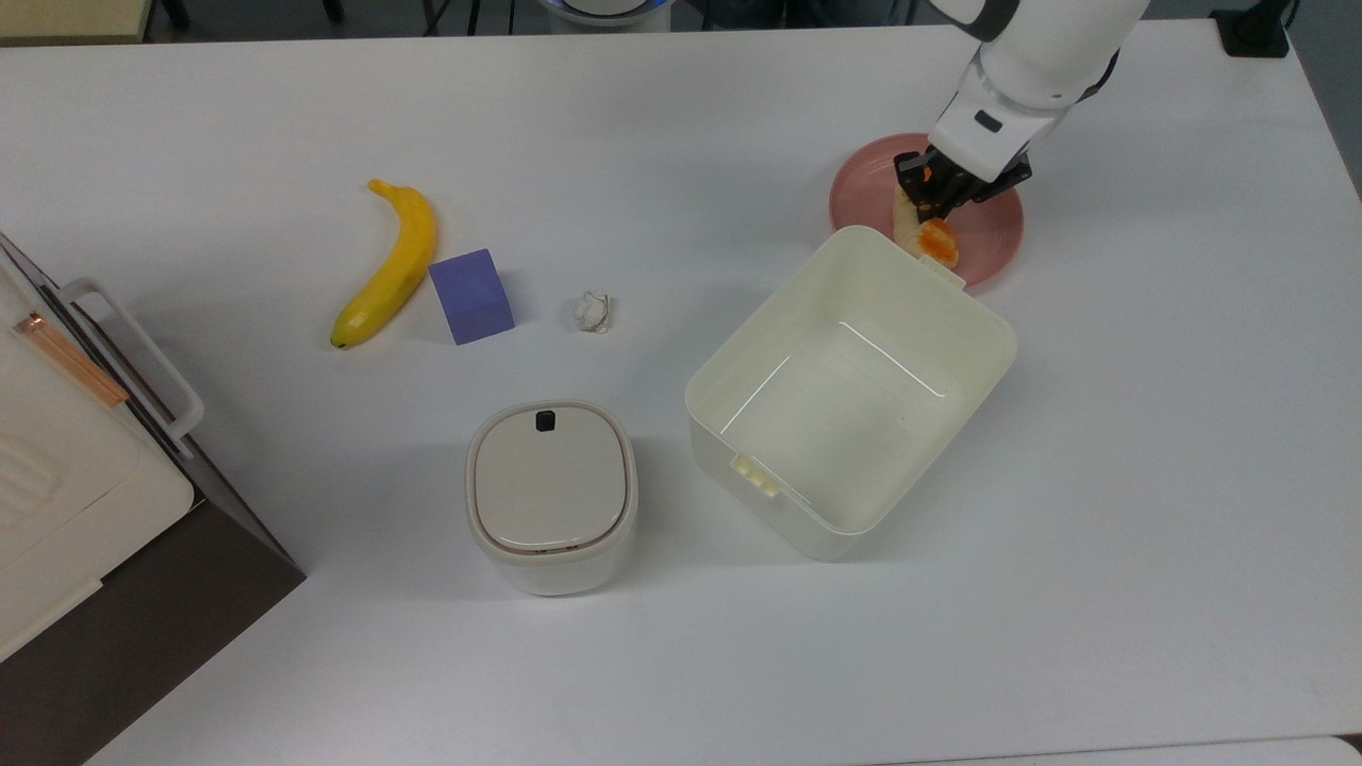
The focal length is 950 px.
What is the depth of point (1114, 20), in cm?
64.0
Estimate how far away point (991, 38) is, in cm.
70.8
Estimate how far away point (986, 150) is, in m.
0.733
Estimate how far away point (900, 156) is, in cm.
86.4
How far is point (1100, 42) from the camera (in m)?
0.657
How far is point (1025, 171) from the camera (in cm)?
87.4
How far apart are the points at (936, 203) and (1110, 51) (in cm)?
25.3
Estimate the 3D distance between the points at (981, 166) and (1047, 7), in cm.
12.5
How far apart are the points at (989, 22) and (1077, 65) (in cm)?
7.0
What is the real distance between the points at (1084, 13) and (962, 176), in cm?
22.5
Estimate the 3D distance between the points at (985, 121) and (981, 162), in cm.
3.2
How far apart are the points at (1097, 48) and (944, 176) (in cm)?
21.5
